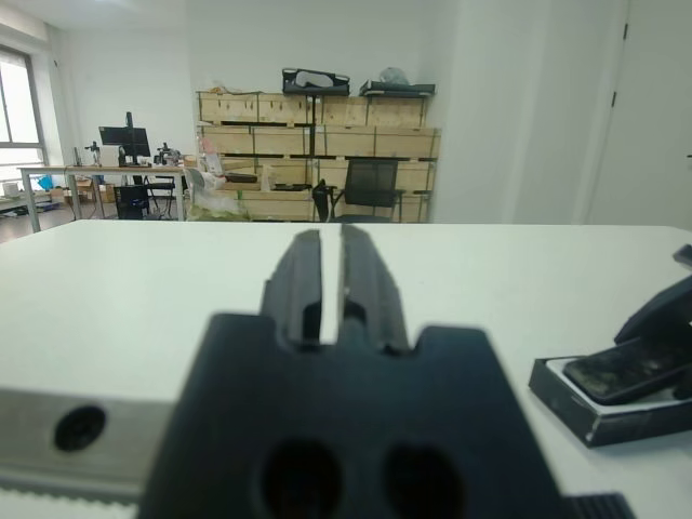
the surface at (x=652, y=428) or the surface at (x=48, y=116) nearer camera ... The surface at (x=652, y=428)
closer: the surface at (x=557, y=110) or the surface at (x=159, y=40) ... The surface at (x=557, y=110)
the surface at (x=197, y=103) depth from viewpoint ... 2.7 m
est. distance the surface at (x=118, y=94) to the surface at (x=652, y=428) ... 4.6 m
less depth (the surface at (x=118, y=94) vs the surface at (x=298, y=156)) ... The surface at (x=298, y=156)
